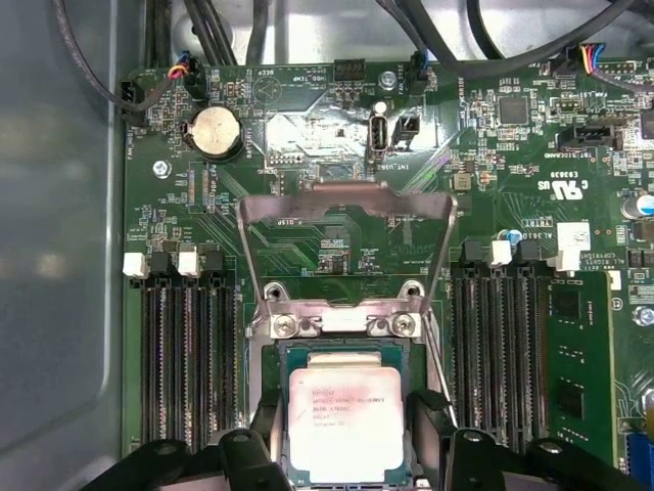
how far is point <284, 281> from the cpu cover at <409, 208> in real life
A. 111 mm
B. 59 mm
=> B
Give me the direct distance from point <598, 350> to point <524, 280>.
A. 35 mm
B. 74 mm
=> A
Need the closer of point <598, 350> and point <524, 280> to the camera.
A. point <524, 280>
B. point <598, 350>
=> B
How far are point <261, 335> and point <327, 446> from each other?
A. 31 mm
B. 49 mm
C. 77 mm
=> B
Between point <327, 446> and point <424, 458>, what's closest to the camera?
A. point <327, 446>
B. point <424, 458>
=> B
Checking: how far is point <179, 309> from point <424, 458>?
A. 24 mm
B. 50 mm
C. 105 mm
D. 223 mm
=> C
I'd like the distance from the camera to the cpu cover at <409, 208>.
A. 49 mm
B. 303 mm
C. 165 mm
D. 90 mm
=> C
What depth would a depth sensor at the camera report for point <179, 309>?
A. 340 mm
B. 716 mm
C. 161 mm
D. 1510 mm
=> C
